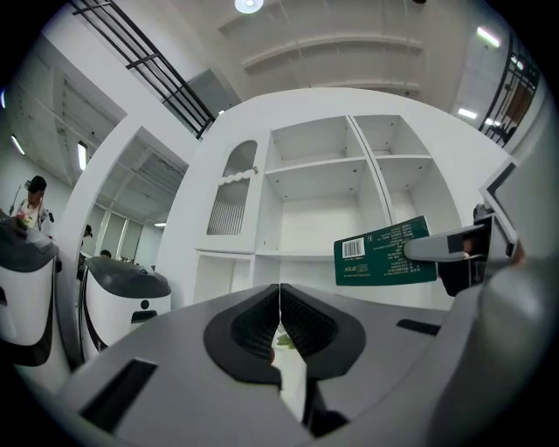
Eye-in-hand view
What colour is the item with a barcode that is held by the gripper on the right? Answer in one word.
green

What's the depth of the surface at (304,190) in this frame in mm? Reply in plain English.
Relative to the camera, the surface at (304,190) sits at a depth of 605 millimeters.

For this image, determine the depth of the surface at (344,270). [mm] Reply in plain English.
From the viewpoint of this photo, the surface at (344,270) is 203 millimeters away.

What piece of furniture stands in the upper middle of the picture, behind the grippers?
a white shelving cabinet

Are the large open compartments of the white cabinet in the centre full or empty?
empty

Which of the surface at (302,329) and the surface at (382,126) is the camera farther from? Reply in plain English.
When the surface at (302,329) and the surface at (382,126) are compared by camera distance, the farther is the surface at (382,126).

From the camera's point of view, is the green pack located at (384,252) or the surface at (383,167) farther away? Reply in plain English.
Between the green pack located at (384,252) and the surface at (383,167), the one that lies farther from the camera is the surface at (383,167).

